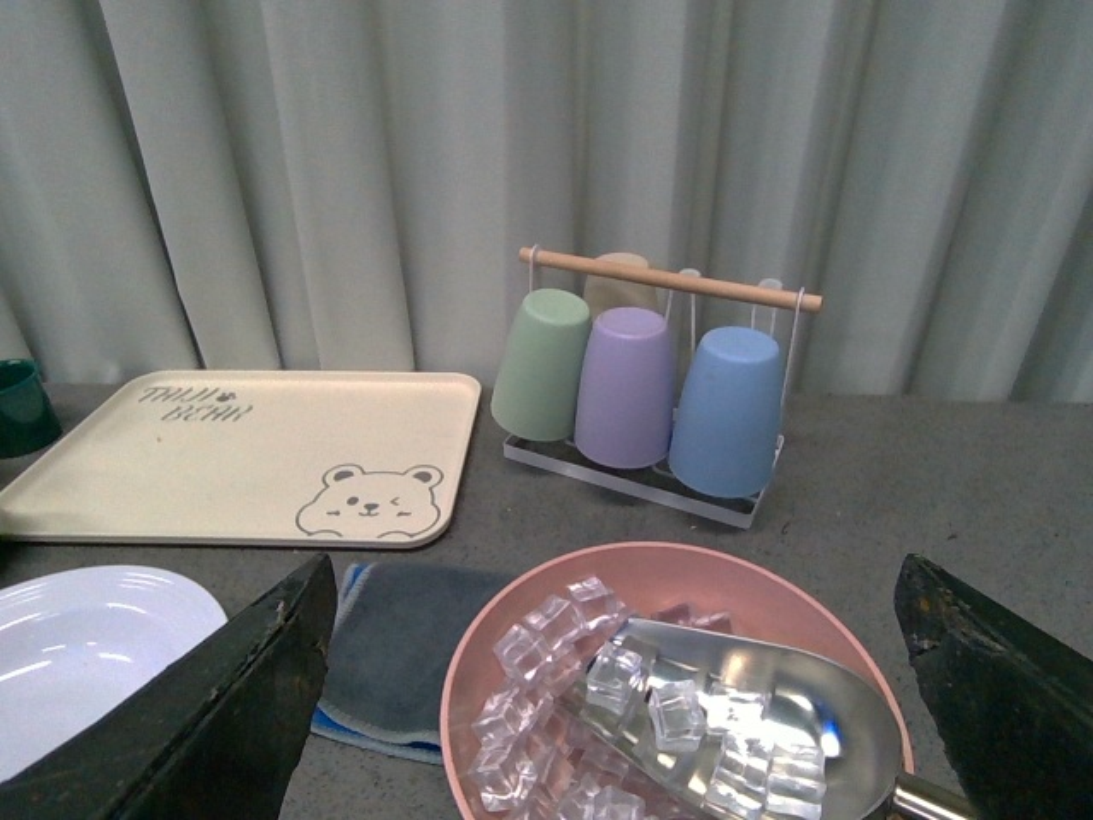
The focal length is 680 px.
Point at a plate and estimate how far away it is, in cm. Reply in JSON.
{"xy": [325, 460], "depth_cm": 62.4}
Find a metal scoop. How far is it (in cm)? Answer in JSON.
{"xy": [822, 704], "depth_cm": 29.6}
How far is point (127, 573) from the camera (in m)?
0.459
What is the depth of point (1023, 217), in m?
0.641
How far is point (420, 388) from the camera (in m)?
0.742
